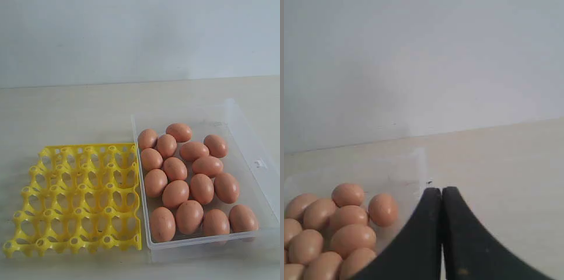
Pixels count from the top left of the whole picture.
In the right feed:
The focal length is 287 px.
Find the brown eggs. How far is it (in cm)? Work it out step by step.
Position in the image: (339, 224)
Endpoints: (329, 224), (366, 212)
Apparent span = √((366 - 329)² + (224 - 212)²) = 39 px
True span ≈ 5.6 cm
Distance from the camera = focal length · true span / apparent span = 287 · 5.6 / 39 = 41.2 cm
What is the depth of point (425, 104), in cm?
68.3
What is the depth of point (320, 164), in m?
0.650
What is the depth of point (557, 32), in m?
0.610
